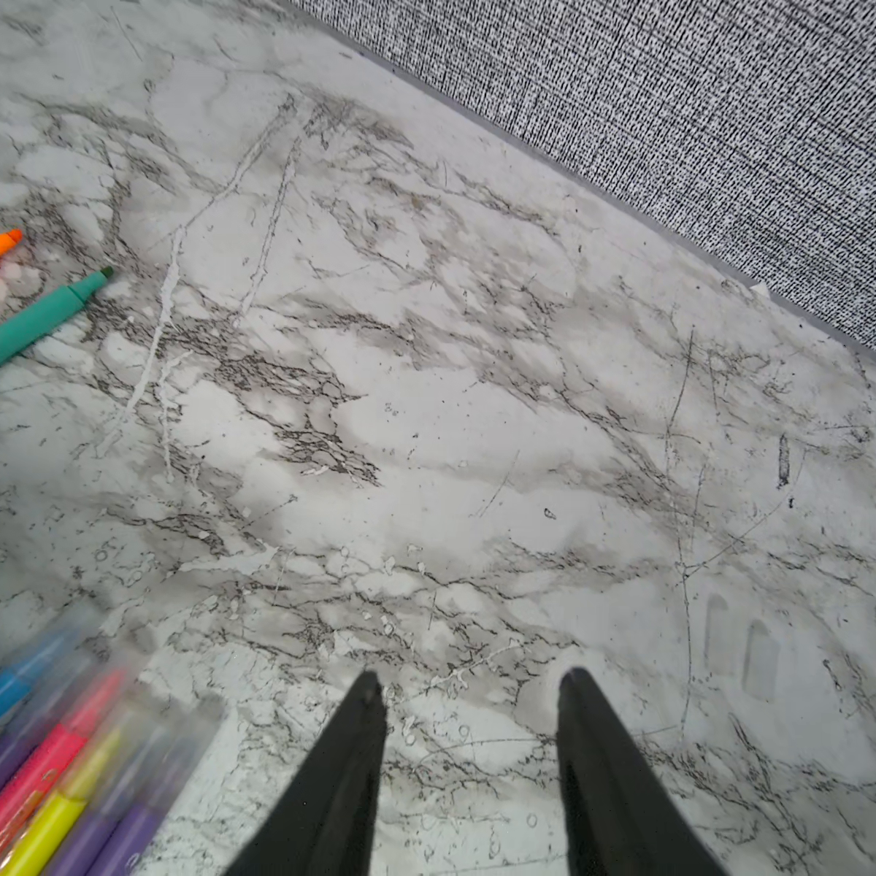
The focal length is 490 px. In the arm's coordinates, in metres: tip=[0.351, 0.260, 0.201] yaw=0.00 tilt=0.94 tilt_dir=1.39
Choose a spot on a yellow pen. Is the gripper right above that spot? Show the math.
Yellow pen: pixel (131, 722)
Going straight down, the gripper lands at: (393, 689)
Error right in the image ≈ -0.120 m
Error up in the image ≈ -0.013 m
Image right, in the arm's axes = (cos(yaw), sin(yaw)) = (cos(0.00), sin(0.00)) = (1.000, 0.000)
Image up, in the arm's axes = (-sin(yaw), cos(yaw)) = (0.000, 1.000)
Move = error right × image right + error up × image up = -0.120 × (1.000, 0.000) + (-0.013) × (0.000, 1.000) = (-0.120, -0.013) m
Target = tip + move = (0.351, 0.260) + (-0.120, -0.013) = (0.231, 0.247) m
Distance to move = √((-0.120)² + (-0.013)²) = 0.121 m
Lined up (within 0.02 m)? 0.121 ≥ 0.02, so no
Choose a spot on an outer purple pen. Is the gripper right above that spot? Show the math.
Outer purple pen: pixel (136, 831)
Going straight down, the gripper lands at: (393, 689)
Error right in the image ≈ -0.107 m
Error up in the image ≈ -0.052 m
Image right, in the arm's axes = (cos(yaw), sin(yaw)) = (cos(0.00), sin(0.00)) = (1.000, 0.000)
Image up, in the arm's axes = (-sin(yaw), cos(yaw)) = (0.000, 1.000)
Move = error right × image right + error up × image up = -0.107 × (1.000, 0.000) + (-0.052) × (0.000, 1.000) = (-0.107, -0.052) m
Target = tip + move = (0.351, 0.260) + (-0.107, -0.052) = (0.244, 0.208) m
Distance to move = √((-0.107)² + (-0.052)²) = 0.119 m
Lined up (within 0.02 m)? 0.119 ≥ 0.02, so no
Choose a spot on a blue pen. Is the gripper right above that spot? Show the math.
Blue pen: pixel (4, 691)
Going straight down, the gripper lands at: (393, 689)
Error right in the image ≈ -0.174 m
Error up in the image ≈ -0.002 m
Image right, in the arm's axes = (cos(yaw), sin(yaw)) = (cos(0.00), sin(0.00)) = (1.000, 0.000)
Image up, in the arm's axes = (-sin(yaw), cos(yaw)) = (0.000, 1.000)
Move = error right × image right + error up × image up = -0.174 × (1.000, 0.000) + (-0.002) × (0.000, 1.000) = (-0.174, -0.002) m
Target = tip + move = (0.351, 0.260) + (-0.174, -0.002) = (0.177, 0.258) m
Distance to move = √((-0.174)² + (-0.002)²) = 0.174 m
Lined up (within 0.02 m)? 0.174 ≥ 0.02, so no
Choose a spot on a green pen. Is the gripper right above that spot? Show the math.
Green pen: pixel (58, 305)
Going straight down, the gripper lands at: (393, 689)
Error right in the image ≈ -0.211 m
Error up in the image ≈ 0.185 m
Image right, in the arm's axes = (cos(yaw), sin(yaw)) = (cos(0.00), sin(0.00)) = (1.000, 0.000)
Image up, in the arm's axes = (-sin(yaw), cos(yaw)) = (0.000, 1.000)
Move = error right × image right + error up × image up = -0.211 × (1.000, 0.000) + 0.185 × (0.000, 1.000) = (-0.211, 0.185) m
Target = tip + move = (0.351, 0.260) + (-0.211, 0.185) = (0.140, 0.445) m
Distance to move = √((-0.211)² + 0.185²) = 0.281 m
Lined up (within 0.02 m)? 0.281 ≥ 0.02, so no
